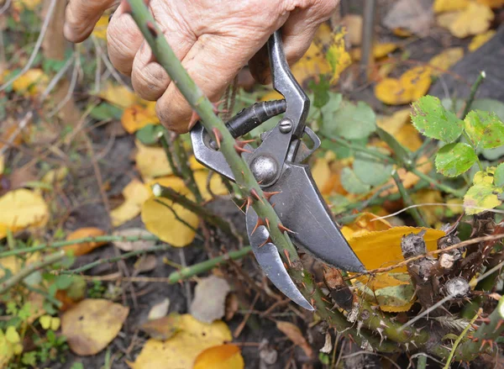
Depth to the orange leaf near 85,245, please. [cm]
The camera is 60.5cm from the orange leaf near 85,245.
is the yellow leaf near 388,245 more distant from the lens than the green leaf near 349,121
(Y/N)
N
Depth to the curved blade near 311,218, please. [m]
Its depth is about 0.403m.
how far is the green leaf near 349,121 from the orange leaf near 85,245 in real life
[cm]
Straight line: 22.8cm.
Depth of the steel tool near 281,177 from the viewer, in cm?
Its depth is about 42.0cm.
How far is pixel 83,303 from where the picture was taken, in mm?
It's 584mm away.
